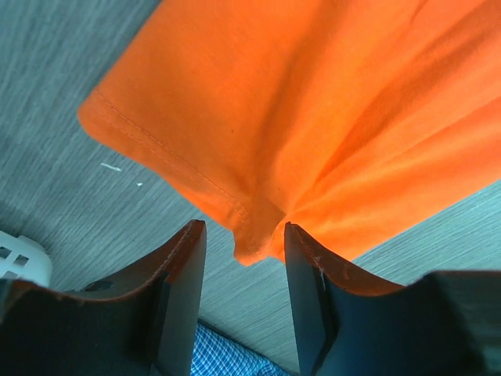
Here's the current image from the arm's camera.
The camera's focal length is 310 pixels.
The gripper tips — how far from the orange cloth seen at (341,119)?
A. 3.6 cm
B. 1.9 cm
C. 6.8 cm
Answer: C
